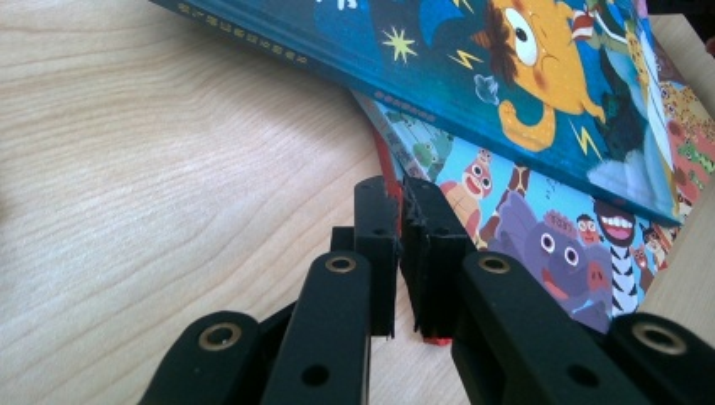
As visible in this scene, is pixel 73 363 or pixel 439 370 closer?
pixel 73 363

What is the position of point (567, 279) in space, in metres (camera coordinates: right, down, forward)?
(0.098, 0.036, 0.169)

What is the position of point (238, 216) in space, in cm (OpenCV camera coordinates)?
(-4.5, 0.5, 13.9)

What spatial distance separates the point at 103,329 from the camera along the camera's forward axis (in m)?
0.11

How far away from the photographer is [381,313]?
0.272 feet

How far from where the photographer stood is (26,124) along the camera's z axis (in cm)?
12.0

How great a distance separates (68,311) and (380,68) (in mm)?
137

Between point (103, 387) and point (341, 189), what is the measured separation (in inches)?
4.14

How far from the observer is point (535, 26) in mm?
203

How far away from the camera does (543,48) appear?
20.1 centimetres

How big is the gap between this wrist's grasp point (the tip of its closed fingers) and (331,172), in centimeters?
5.5

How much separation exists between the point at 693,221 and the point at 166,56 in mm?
353

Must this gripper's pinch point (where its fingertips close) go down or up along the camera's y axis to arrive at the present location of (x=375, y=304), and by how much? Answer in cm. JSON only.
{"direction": "down", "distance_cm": 2.1}

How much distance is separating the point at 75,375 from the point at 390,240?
0.10 meters

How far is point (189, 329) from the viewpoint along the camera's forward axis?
0.197ft

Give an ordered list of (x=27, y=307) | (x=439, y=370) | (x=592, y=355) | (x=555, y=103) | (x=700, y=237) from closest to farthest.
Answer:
(x=592, y=355) → (x=27, y=307) → (x=439, y=370) → (x=555, y=103) → (x=700, y=237)

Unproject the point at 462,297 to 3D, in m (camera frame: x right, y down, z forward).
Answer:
(0.022, 0.019, 0.075)

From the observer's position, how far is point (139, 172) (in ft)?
0.42

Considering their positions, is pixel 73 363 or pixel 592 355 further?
pixel 73 363

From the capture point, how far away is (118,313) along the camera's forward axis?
11.6 cm

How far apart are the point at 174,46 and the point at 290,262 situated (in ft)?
0.33

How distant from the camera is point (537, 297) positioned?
0.06 meters

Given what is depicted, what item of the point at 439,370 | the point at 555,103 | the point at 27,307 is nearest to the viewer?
the point at 27,307

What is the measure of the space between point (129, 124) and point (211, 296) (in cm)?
7.0

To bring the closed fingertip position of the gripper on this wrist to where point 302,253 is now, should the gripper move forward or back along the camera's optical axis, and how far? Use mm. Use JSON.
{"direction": "forward", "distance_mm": 33}

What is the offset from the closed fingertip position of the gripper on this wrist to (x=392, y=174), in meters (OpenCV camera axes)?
(0.006, -0.014, 0.052)

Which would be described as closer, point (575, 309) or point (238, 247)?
point (238, 247)
